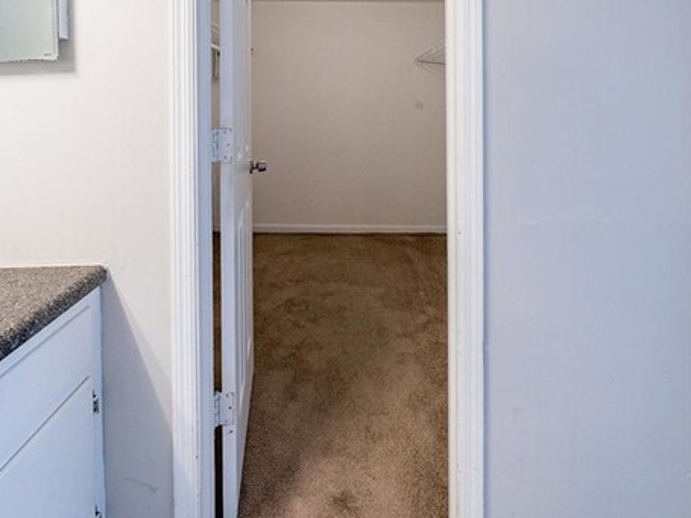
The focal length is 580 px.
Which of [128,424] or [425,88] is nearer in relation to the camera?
[128,424]

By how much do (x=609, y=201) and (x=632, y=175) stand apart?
0.08 m

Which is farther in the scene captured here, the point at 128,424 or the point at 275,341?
the point at 275,341

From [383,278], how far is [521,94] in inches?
97.3

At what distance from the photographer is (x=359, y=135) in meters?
5.20

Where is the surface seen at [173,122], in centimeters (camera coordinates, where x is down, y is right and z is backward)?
(-30, -37, -125)

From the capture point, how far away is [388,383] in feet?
7.73

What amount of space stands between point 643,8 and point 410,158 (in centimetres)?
396

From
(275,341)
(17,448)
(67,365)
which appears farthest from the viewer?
(275,341)

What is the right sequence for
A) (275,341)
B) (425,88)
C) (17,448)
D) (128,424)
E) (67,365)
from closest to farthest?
(17,448)
(67,365)
(128,424)
(275,341)
(425,88)

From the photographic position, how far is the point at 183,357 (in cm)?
130

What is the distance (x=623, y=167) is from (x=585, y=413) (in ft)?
1.86

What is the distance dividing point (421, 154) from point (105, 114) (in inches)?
164

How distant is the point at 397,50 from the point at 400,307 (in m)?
2.88

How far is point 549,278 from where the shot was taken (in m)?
1.30

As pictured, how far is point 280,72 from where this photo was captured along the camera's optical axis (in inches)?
202

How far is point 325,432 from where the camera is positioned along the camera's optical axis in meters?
2.02

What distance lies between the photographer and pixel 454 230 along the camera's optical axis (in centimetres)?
131

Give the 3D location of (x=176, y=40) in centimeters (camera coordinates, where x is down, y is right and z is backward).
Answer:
(-47, -36, -123)

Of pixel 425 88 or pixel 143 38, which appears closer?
pixel 143 38

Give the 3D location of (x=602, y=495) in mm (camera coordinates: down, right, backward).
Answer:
(548, 595, -1343)

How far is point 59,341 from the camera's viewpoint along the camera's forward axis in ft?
3.52

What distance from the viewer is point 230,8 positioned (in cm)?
146
